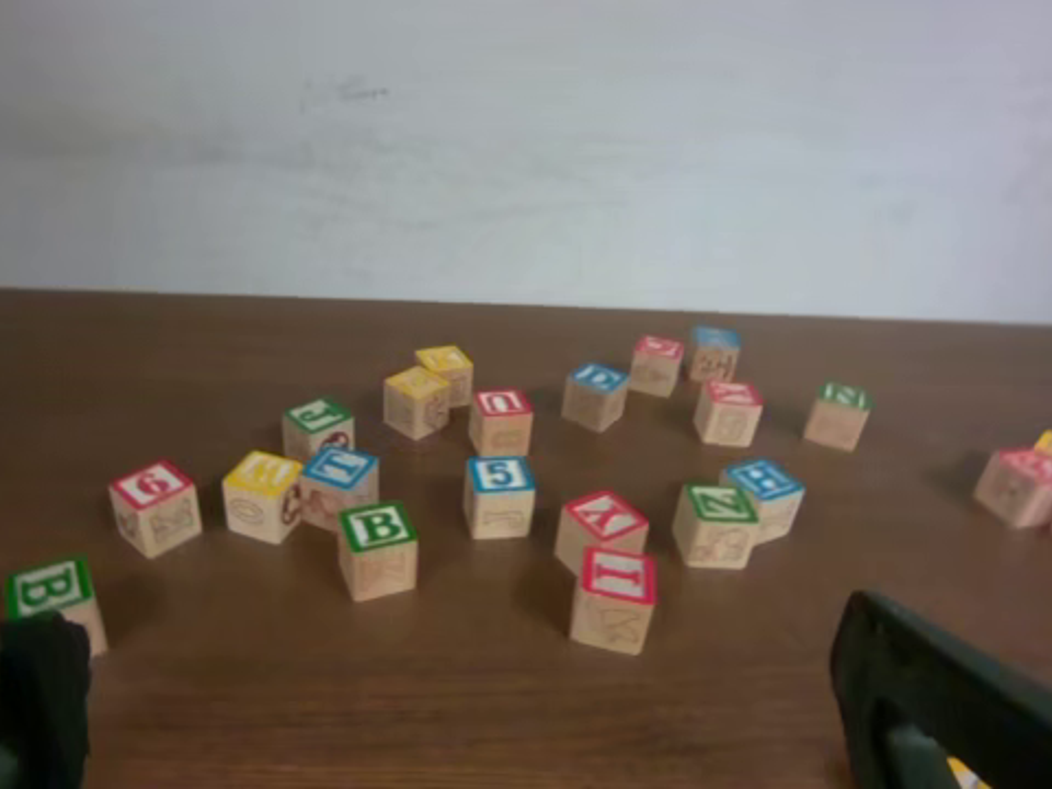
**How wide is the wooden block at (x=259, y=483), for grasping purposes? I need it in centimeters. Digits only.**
3.7

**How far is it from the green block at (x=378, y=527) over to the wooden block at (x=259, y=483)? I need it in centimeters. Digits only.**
6.6

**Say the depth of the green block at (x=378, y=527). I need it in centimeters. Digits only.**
32.5

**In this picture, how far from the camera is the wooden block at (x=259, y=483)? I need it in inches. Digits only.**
13.7

